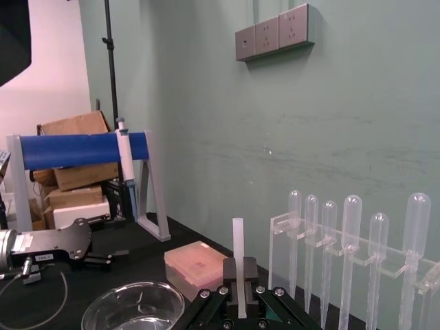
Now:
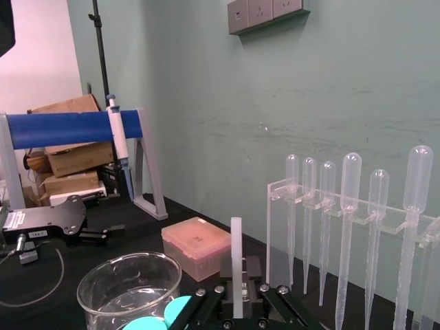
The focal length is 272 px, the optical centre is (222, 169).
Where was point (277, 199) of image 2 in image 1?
[280, 233]
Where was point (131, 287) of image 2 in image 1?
[134, 316]
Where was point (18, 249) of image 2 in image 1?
[24, 273]
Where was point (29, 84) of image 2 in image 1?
[40, 99]
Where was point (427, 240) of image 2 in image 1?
[427, 285]
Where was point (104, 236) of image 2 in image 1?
[108, 261]
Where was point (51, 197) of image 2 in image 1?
[55, 211]
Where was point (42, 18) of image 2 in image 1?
[57, 37]
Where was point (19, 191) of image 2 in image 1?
[27, 209]
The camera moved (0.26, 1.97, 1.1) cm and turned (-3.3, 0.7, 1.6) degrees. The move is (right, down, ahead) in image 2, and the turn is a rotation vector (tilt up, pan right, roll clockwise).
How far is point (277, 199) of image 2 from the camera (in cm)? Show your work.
In image 1: (280, 233)
Lens distortion: small
Without the rotation = (280, 233) rotated by (3.3, -0.7, -1.6) degrees = (277, 215)
Parallax in y = 215 - 199 = 16 px
Pixels from centre = 215 - 169 = 46 px
Depth = (focal length * move down - pixels from centre * move ahead) / parallax = (272 * 1.97 - 46 * 1.1) / 16 = (535.84 - 50.6) / 16 = 485.24 / 16 = 30.3 cm
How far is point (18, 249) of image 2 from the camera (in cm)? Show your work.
In image 1: (24, 273)
Lens distortion: small
Without the rotation = (24, 273) rotated by (3.3, -0.7, -1.6) degrees = (26, 262)
Parallax in y = 262 - 249 = 13 px
Pixels from centre = 262 - 169 = 93 px
Depth = (focal length * move down - pixels from centre * move ahead) / parallax = (272 * 1.97 - 93 * 1.1) / 13 = (535.84 - 102.3) / 13 = 433.54 / 13 = 33.3 cm
